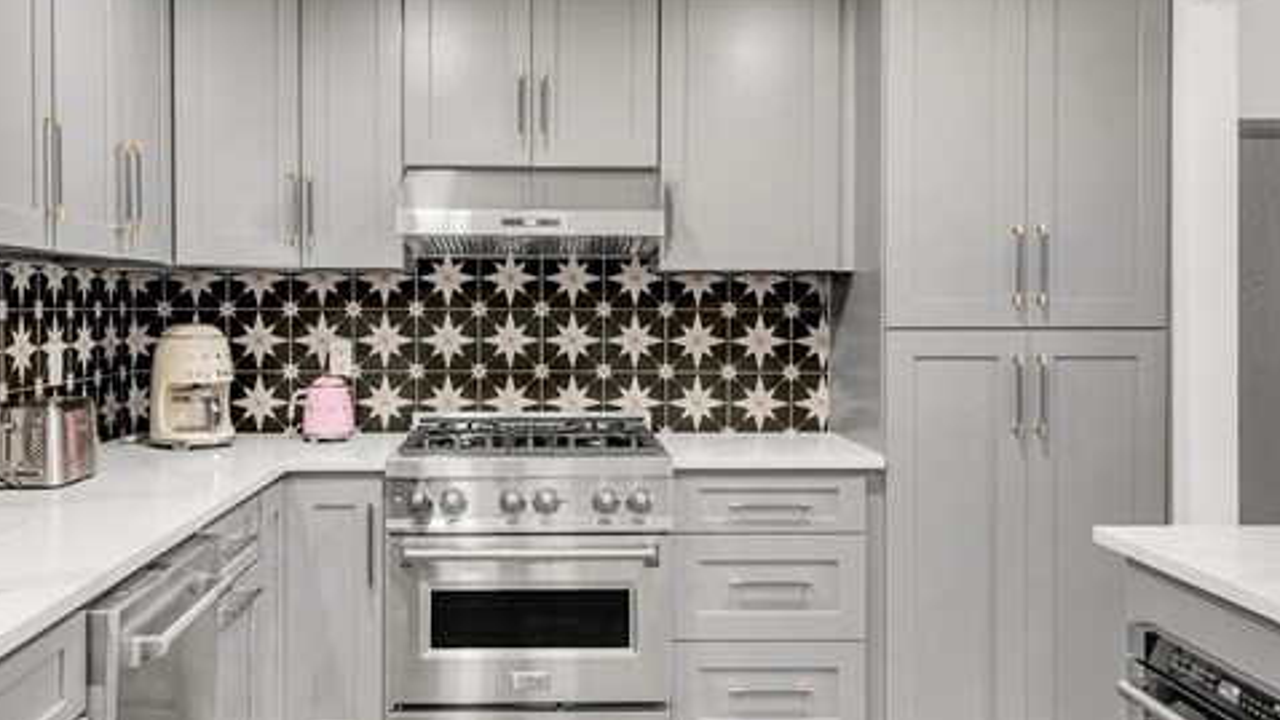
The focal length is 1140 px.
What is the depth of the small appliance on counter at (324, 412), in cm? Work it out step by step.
Endpoints: (324, 373), (324, 441)
Physical span ≈ 20.7 cm
Span in pixels = 441 - 373 = 68 px
Depth = focal length * physical span / span in pixels = 1140 * 20.7 / 68 = 347.0 cm
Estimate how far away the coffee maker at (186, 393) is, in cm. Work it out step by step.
Endpoints: (191, 323), (191, 447)
Physical span ≈ 36.0 cm
Span in pixels = 447 - 323 = 124 px
Depth = focal length * physical span / span in pixels = 1140 * 36.0 / 124 = 331.0 cm
